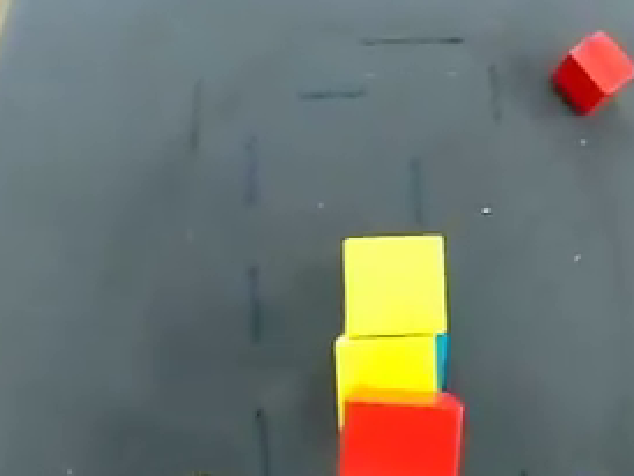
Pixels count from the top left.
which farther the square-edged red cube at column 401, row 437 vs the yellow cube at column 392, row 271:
the yellow cube
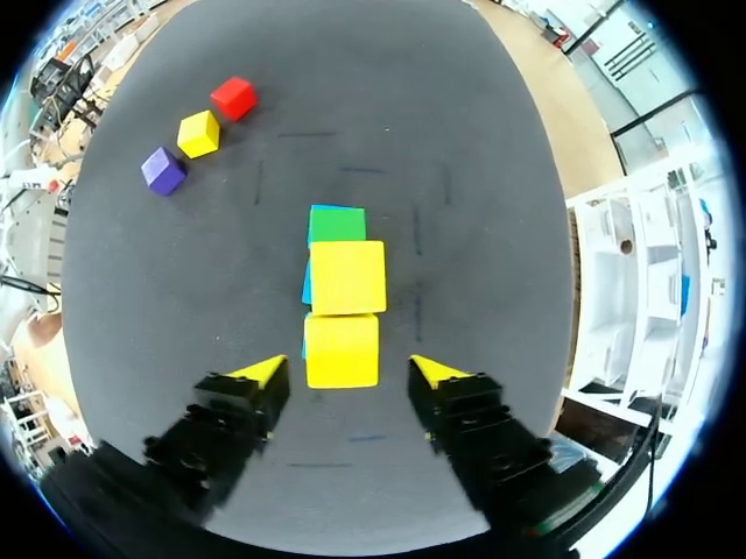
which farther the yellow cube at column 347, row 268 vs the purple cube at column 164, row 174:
the purple cube
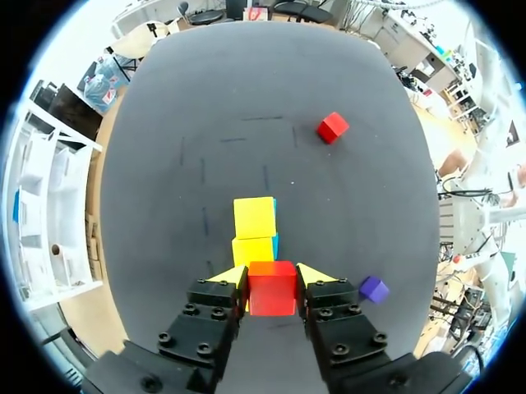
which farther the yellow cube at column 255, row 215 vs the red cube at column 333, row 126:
the red cube
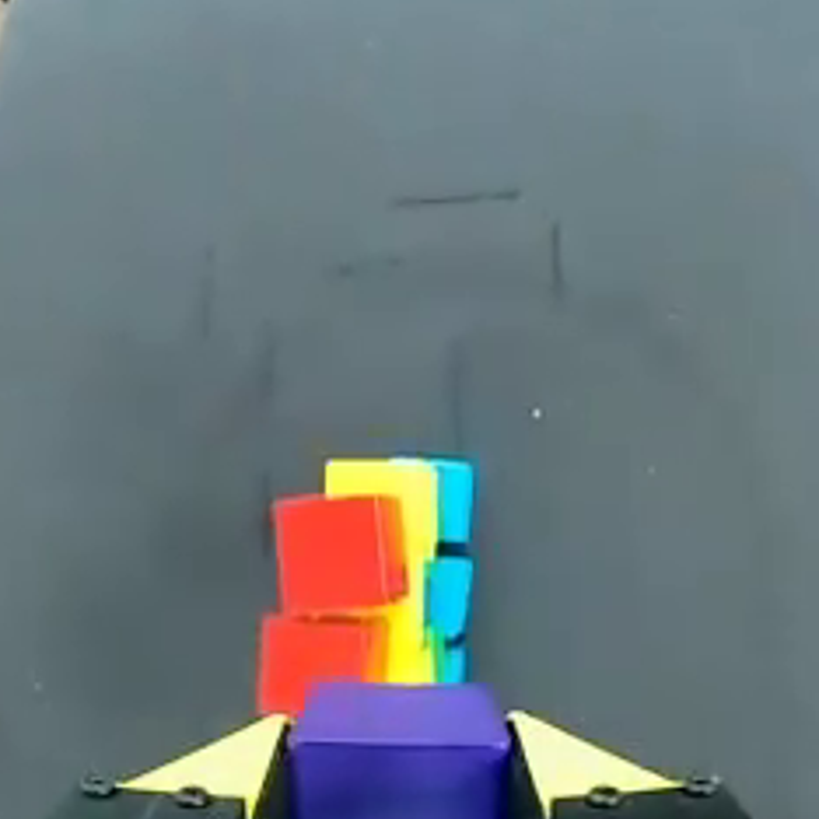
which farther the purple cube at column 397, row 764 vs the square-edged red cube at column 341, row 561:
the square-edged red cube
